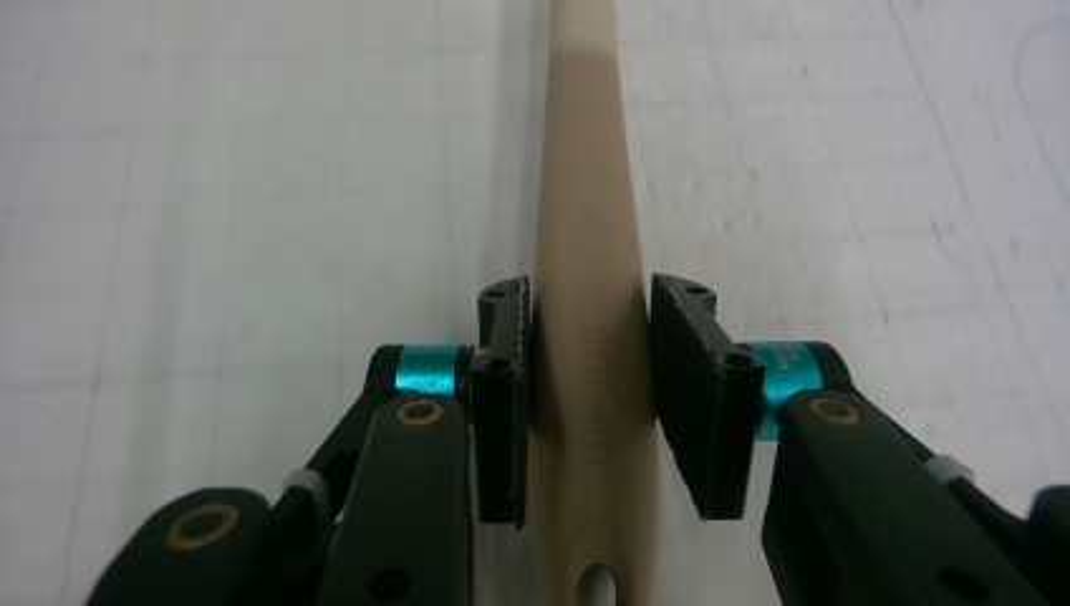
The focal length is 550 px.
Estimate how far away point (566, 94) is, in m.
0.120
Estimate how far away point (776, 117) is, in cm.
13.8
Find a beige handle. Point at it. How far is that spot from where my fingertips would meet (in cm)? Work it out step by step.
Where the fingertips would meet: pixel (577, 344), depth ≈ 11.2 cm
Beige handle: pixel (591, 486), depth ≈ 8.0 cm
Ahead = object depth - fingertip depth = 8.0 - 11.2 = -3.2 cm
Right of the fingertips ≈ 0.0 cm
Down from the fingertips ≈ 1.8 cm
Distance = √(ahead² + right² + down²) = √((-3.2)² + 0.0² + 1.8²) = 3.7 cm
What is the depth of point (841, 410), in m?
0.067
